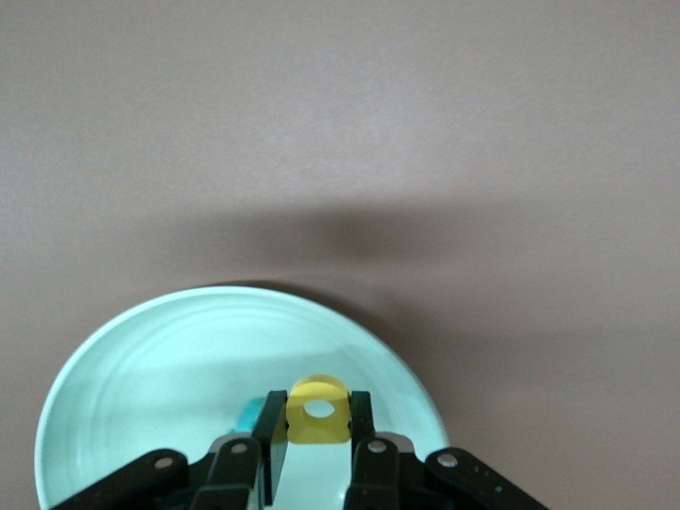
**Does the camera see the yellow letter at (319, 409) from a shorter distance than point (129, 232)?**
Yep.

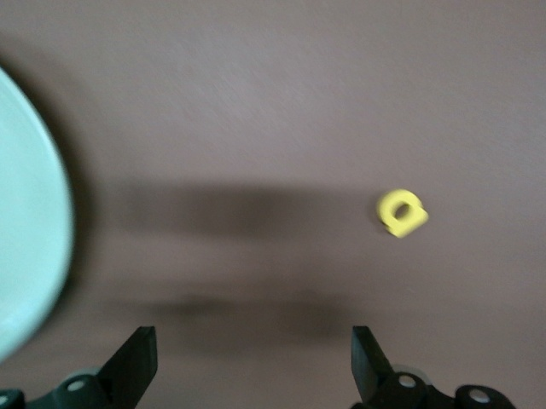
**Does the camera see point (183, 54) from a shorter distance than point (358, 308)?**
Yep.

